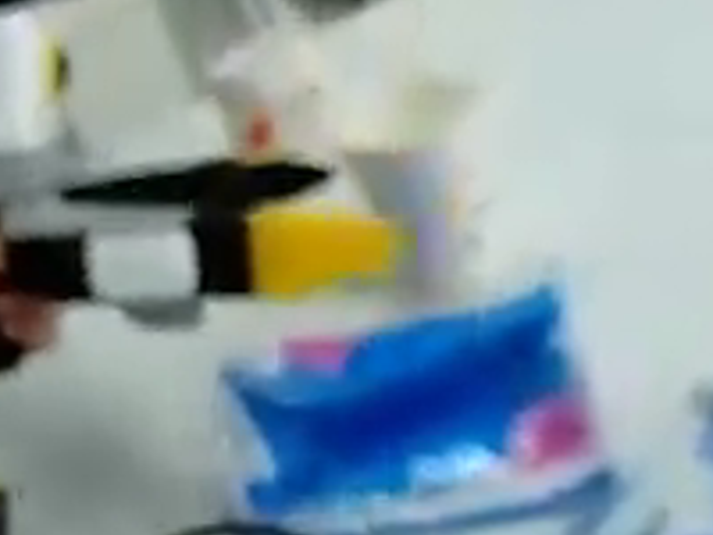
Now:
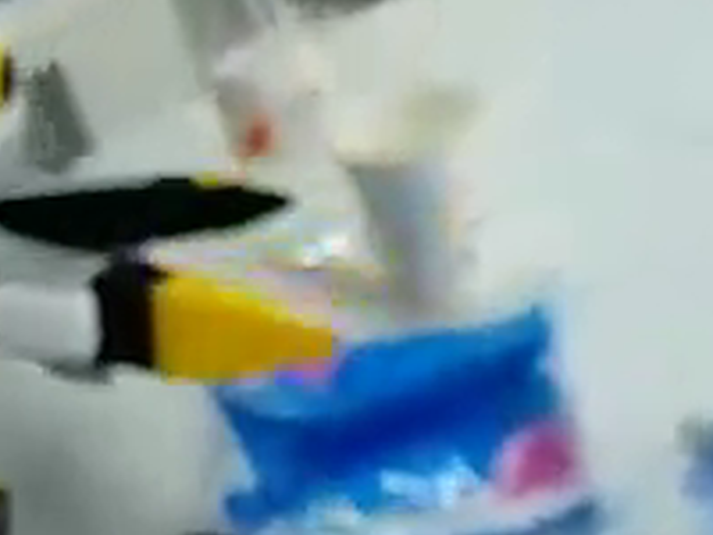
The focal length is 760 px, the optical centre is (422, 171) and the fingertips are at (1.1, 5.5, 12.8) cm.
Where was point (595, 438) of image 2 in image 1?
[609, 408]
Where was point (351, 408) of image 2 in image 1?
[365, 392]
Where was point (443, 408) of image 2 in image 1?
[456, 388]
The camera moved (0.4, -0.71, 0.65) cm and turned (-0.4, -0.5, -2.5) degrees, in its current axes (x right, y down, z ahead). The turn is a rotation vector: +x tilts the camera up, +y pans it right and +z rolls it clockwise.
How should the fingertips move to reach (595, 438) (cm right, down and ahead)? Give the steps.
In image 1: (609, 408)
Lens distortion: too large to triangulate
Depth by eye ≈ 24.6 cm
Right of the camera ≈ 6.0 cm
Down from the camera ≈ 9.2 cm
From the fingertips = (right, down, depth) − fingertips = (6.0, 9.2, 24.6) − (1.1, 5.5, 12.8) = (4.9, 3.7, 11.8) cm
Between the fingers? no
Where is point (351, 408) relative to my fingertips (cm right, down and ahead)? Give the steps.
In image 1: (365, 392)
Lens distortion: too large to triangulate
Depth by eye ≈ 25.1 cm
Right of the camera ≈ -2.4 cm
Down from the camera ≈ 8.1 cm
From the fingertips = (right, down, depth) − fingertips = (-2.4, 8.1, 25.1) − (1.1, 5.5, 12.8) = (-3.5, 2.6, 12.3) cm
Between the fingers? no
